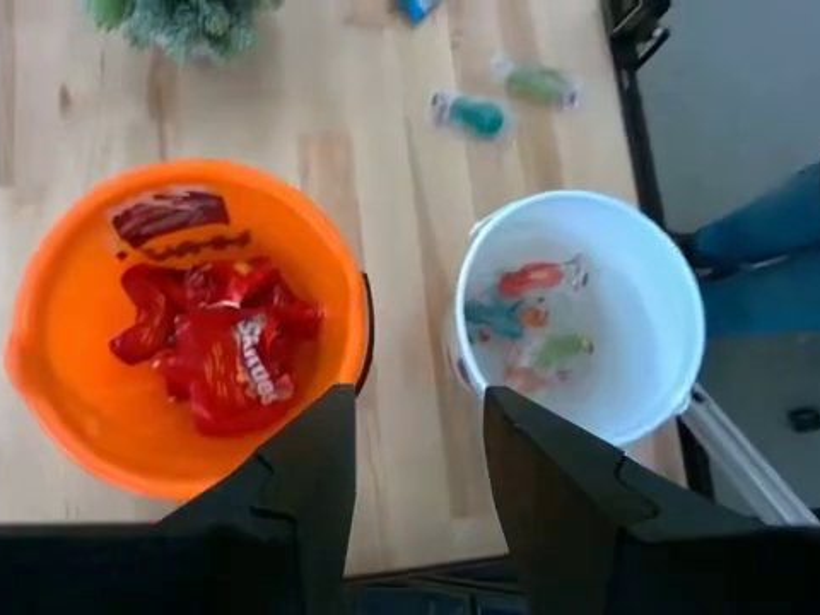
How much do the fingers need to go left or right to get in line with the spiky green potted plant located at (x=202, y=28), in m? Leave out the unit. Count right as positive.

-0.117

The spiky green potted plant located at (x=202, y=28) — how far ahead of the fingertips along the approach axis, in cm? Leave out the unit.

28.5

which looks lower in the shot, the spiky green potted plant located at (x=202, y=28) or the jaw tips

the jaw tips

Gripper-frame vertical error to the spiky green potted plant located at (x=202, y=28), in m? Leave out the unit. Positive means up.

0.105

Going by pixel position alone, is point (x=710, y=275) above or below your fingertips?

above

